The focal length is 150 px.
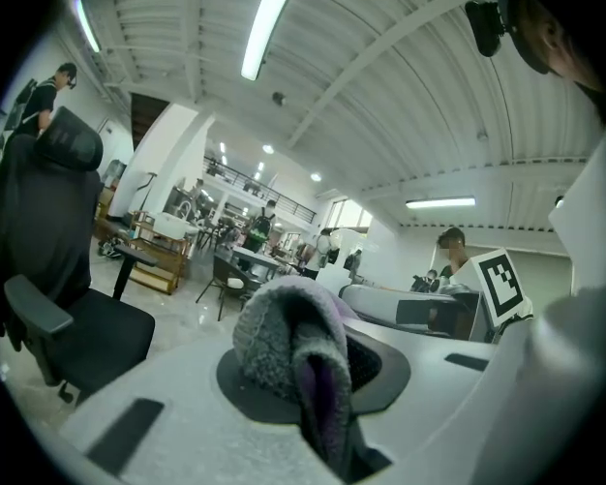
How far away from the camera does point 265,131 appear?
85.96 inches

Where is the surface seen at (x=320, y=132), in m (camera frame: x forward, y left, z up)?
(2.033, -0.281, 1.783)

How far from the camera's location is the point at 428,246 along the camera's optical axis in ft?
10.718

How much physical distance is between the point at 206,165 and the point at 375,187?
532.3cm

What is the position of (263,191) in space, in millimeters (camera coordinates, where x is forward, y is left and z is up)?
(4754, 1331, 1744)

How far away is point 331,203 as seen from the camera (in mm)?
4995

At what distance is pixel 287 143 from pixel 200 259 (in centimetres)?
258.0

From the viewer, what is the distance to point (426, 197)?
7.748 feet

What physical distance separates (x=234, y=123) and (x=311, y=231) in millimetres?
3815

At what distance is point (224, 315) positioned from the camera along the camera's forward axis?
61.74 inches

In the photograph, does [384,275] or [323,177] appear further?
[384,275]

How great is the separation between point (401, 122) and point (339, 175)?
170.2 centimetres

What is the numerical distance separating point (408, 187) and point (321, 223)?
3.109m

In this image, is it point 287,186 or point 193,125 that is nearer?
point 193,125

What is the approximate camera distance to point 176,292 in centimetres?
146.6

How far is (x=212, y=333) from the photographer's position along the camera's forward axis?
1.176 m

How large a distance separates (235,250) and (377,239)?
14.400 ft

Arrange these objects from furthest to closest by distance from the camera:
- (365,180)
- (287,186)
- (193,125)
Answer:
(287,186), (365,180), (193,125)

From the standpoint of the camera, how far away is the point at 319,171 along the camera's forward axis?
276.7cm

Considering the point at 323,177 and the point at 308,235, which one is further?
the point at 308,235

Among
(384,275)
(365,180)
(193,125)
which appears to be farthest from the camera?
(384,275)

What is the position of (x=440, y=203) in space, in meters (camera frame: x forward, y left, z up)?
(1.838, -2.272, 0.648)

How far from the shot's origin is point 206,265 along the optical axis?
2.151 metres
